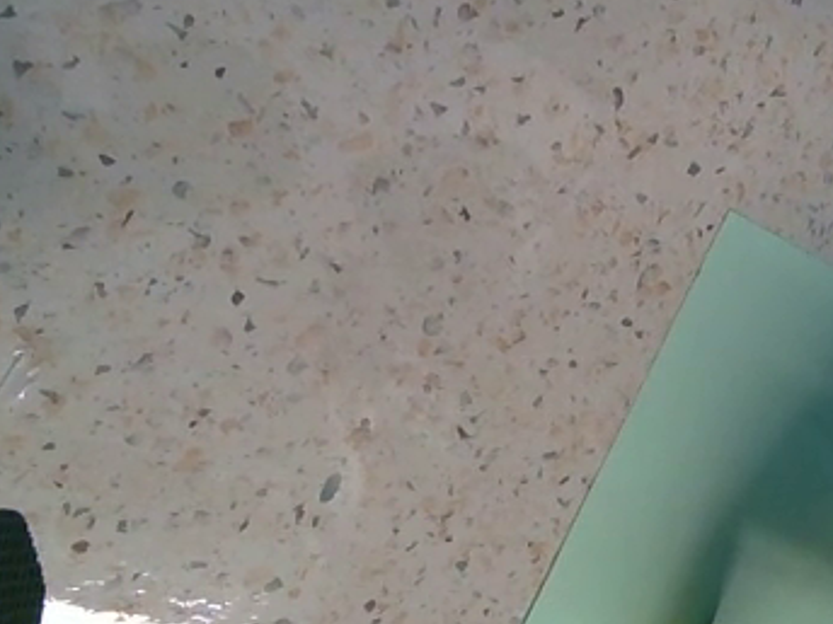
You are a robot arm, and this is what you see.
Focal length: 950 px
I need to move sideways to line up with the thin pale mint-green paper sheet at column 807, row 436, and the move is eight centimetres right.
